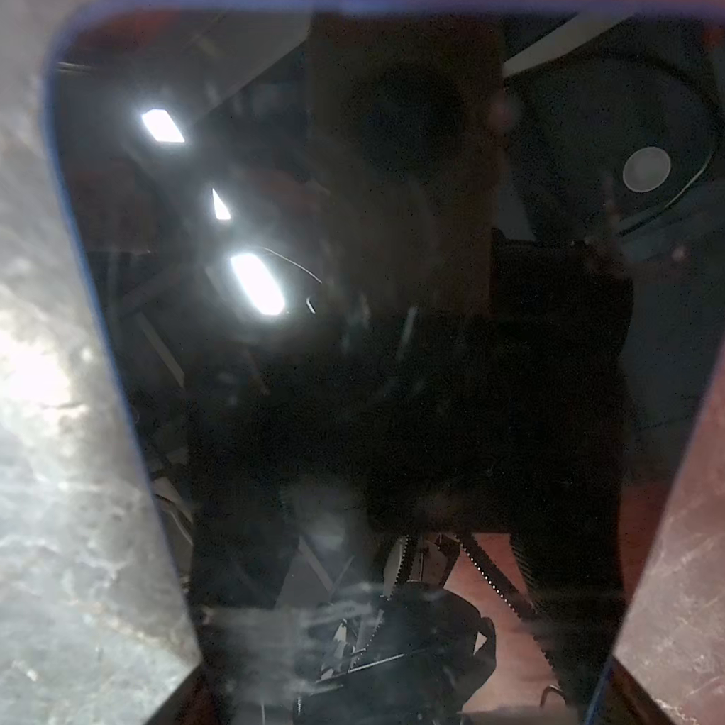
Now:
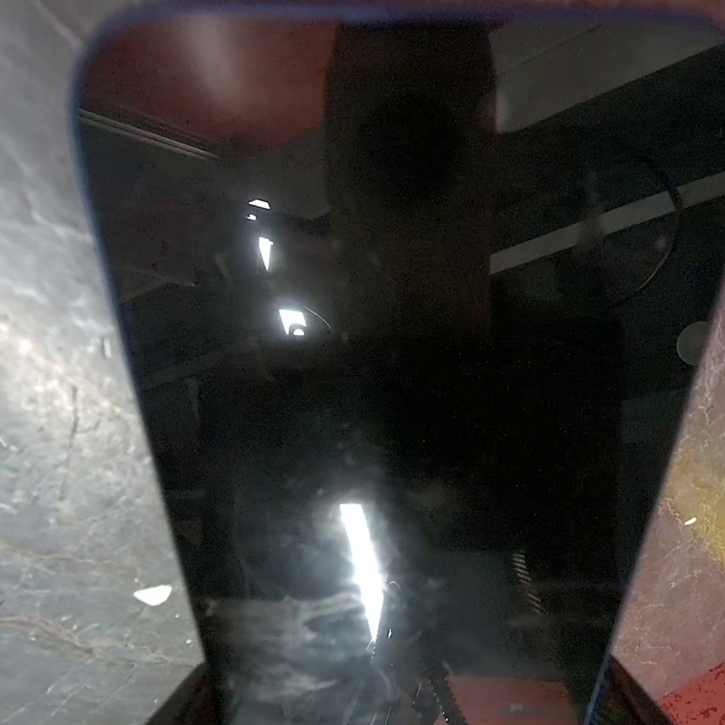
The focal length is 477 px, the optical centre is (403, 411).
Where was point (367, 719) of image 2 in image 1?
moved
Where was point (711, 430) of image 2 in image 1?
out of view
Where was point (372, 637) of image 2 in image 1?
moved
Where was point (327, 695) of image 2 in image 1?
moved
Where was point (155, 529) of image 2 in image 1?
out of view
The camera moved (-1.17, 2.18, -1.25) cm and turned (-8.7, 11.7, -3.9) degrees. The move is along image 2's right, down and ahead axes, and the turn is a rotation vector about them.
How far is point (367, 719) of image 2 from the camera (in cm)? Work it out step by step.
Same point in image 1: it moved, so can't triangulate
Depth by eye ≈ 8.8 cm
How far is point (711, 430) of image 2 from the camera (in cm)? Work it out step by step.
Same point in image 1: out of view, so can't triangulate
Depth by eye ≈ 18.8 cm
